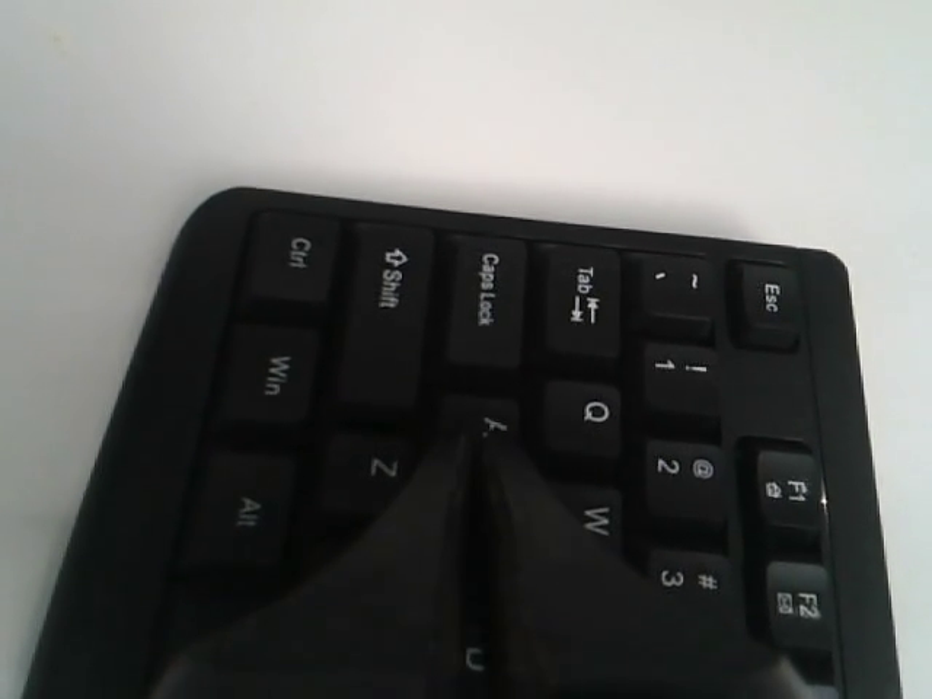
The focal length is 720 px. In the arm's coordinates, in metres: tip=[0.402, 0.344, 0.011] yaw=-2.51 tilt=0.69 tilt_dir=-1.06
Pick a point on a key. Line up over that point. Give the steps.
Key: at (497, 418)
Going straight down, the gripper lands at: (457, 529)
Error right in the picture ≈ 0.005 m
Error up in the picture ≈ 0.019 m
Picture right, in the arm's axes = (cos(yaw), sin(yaw)) = (cos(-2.51), sin(-2.51)) = (-0.807, -0.590)
Picture up, in the arm's axes = (-sin(yaw), cos(yaw)) = (0.590, -0.807)
Move = error right * picture right + error up * picture up = 0.005 * (-0.807, -0.590) + 0.019 * (0.590, -0.807) = (0.007, -0.018) m
Target = tip + move = (0.402, 0.344) + (0.007, -0.018) = (0.409, 0.326) m
Length of the move = sqrt(0.007^2 + (-0.018)^2) = 0.019 m
Lined up already (within 0.02 m)? 0.019 < 0.02, so yes
